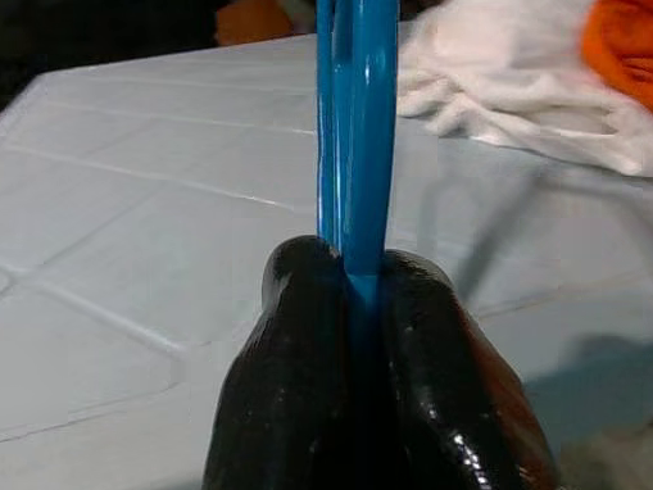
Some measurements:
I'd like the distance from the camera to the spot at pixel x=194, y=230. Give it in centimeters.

Around 24.7cm.

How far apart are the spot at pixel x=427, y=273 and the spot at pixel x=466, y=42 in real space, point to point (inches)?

Straight line: 13.5in.

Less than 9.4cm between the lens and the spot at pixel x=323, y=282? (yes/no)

Yes.

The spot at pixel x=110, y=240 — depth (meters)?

Around 0.244m.

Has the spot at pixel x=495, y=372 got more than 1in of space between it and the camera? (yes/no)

Yes.

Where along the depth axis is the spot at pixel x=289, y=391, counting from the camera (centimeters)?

Roughly 5.9cm from the viewpoint.

